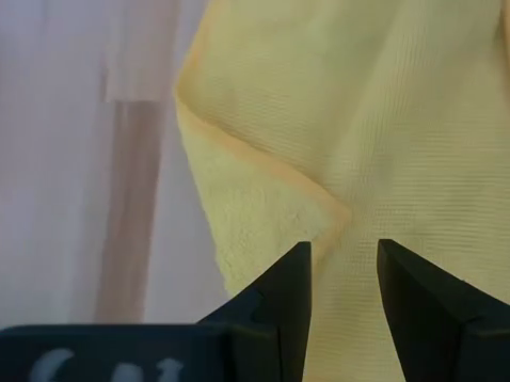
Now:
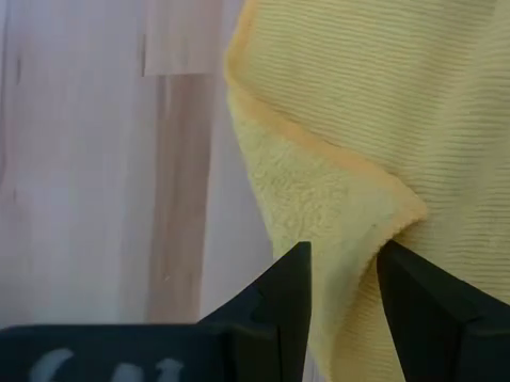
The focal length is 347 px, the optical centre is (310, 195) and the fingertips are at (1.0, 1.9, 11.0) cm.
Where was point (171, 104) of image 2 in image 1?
[126, 126]
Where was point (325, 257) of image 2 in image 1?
[263, 258]
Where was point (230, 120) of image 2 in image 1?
[180, 135]
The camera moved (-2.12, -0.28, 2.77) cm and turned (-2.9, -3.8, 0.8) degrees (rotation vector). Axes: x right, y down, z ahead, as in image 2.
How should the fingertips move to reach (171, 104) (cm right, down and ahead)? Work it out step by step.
Match in image 1: (126, 126)
Lens distortion: small
With the camera's turn undone = (126, 126) rotated by (2.9, 3.8, -0.8) degrees = (152, 112)
Parallax in x = 152 - 171 = -19 px
Pixels from centre = 152 - 310 = -158 px
Depth = (focal length * move right - pixels from centre * move ahead) / parallax = (347 * (-2.12) - (-158) * 2.77) / (-19) = (-735.64 - (-437.66)) / (-19) = -297.98 / (-19) = 15.7 cm
Right of the camera = (x - centre x) * depth / focal length = (171 - 310) * 15.7 / 347 = -6.3 cm
Down from the camera = (y - centre y) * depth / focal length = (104 - 195) * 15.7 / 347 = -4.1 cm
From the fingertips = (right, down, depth) - fingertips = (-6.3, -4.1, 15.7) - (1.0, 1.9, 11.0) = (-7.3, -6.0, 4.7) cm
Is that point where the fingertips would close? no
